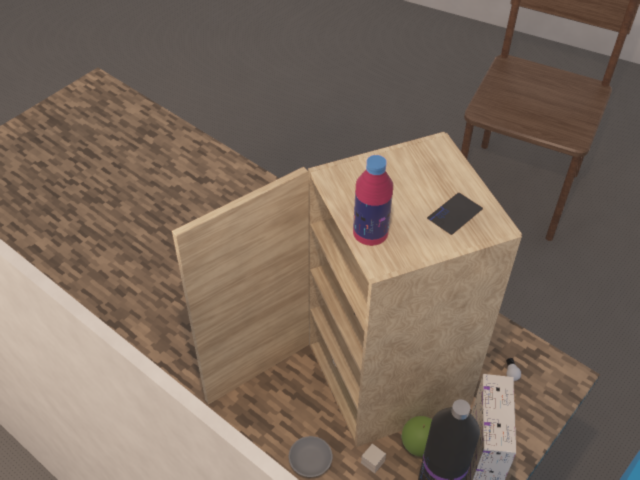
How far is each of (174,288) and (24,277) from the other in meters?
0.70

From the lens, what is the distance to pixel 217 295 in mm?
1488

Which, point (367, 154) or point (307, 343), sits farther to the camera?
point (307, 343)

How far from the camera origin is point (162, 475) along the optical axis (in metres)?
1.44

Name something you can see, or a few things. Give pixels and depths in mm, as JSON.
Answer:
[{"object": "cube", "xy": [373, 458], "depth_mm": 1614}, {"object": "bowl", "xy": [310, 456], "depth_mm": 1649}]

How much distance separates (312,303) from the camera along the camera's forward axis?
1.71 meters

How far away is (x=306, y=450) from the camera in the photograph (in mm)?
1657

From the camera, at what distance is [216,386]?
1.70 m

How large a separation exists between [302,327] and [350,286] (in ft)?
1.21

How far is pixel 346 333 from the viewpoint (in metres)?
1.51

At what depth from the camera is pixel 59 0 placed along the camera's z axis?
4.06m

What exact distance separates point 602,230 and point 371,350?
6.445 feet

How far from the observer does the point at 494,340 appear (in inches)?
72.54

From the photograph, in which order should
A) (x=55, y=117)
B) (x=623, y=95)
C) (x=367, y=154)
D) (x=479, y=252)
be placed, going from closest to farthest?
(x=479, y=252), (x=367, y=154), (x=55, y=117), (x=623, y=95)

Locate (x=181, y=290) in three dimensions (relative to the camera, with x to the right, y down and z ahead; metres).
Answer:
(-0.331, 0.121, 1.928)

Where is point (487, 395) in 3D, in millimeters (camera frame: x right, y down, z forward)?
(314, 291, 1513)

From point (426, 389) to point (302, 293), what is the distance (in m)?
0.32
